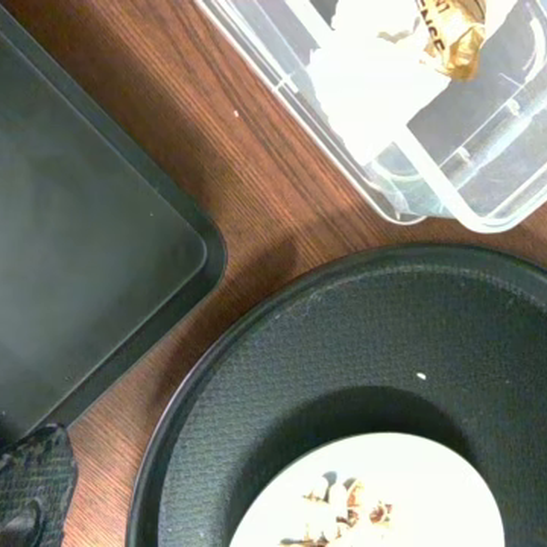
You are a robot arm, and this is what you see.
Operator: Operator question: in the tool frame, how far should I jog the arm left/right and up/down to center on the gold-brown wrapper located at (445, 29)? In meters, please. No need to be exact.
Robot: Right 0.07 meters / up 0.07 meters
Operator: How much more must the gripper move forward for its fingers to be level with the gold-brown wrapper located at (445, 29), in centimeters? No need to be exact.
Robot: 23 centimeters
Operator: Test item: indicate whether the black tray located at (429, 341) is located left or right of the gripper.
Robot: Right
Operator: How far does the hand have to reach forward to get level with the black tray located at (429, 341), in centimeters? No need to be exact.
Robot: 20 centimeters
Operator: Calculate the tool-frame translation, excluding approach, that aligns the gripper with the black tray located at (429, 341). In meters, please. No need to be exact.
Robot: Right 0.07 meters / down 0.11 meters
